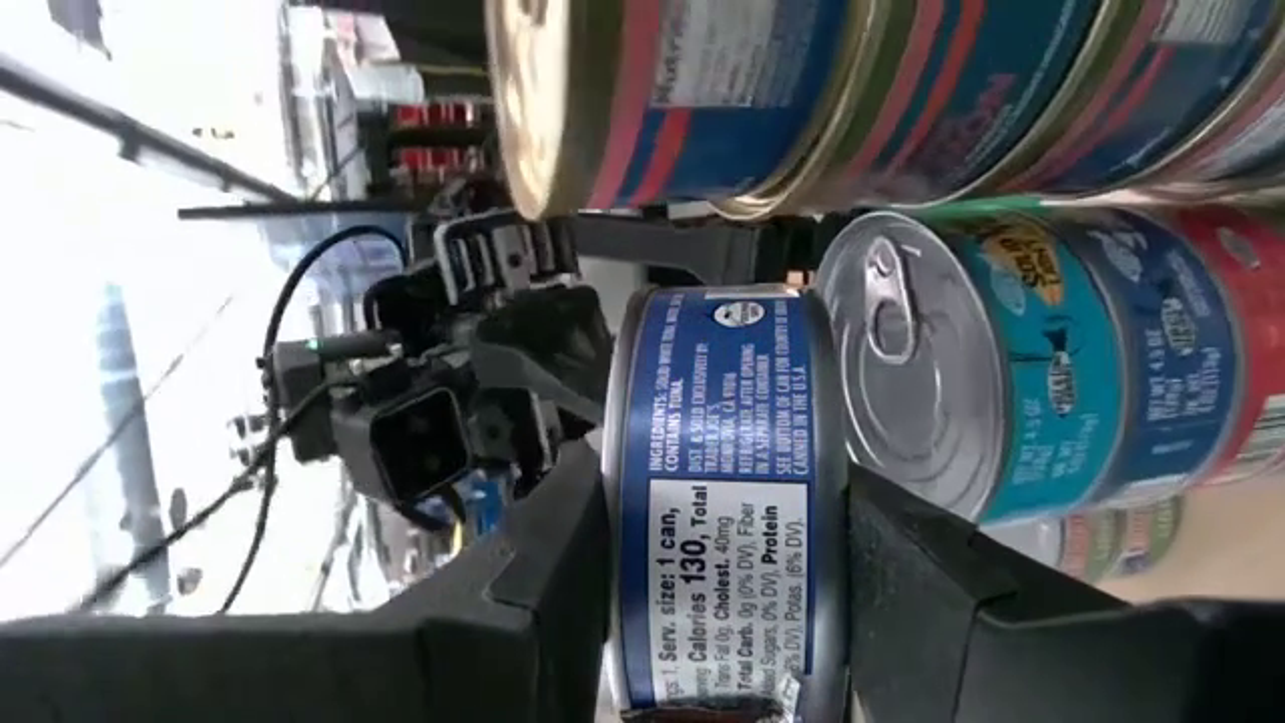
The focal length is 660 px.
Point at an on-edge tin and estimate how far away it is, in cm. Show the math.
Pixel: (725, 460)
Opposite edges: (614, 506), (845, 502)
Size in pixels = sqrt((845 - 614)**2 + (506 - 502)**2) = 231 px
Real size ~ 3.2 cm
Depth = focal length * real size / size in pixels = 660 * 3.2 / 231 = 9.1 cm
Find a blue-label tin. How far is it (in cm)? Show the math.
Pixel: (1157, 282)
Opposite edges: (1136, 215), (1177, 489)
Size in pixels = sqrt((1177 - 1136)**2 + (489 - 215)**2) = 277 px
Real size ~ 6.6 cm
Depth = focal length * real size / size in pixels = 660 * 6.6 / 277 = 15.7 cm
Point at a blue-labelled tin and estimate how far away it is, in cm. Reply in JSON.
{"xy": [1193, 51], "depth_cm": 11.0}
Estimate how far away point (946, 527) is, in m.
0.075
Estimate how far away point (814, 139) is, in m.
0.105
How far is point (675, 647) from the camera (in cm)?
9.1
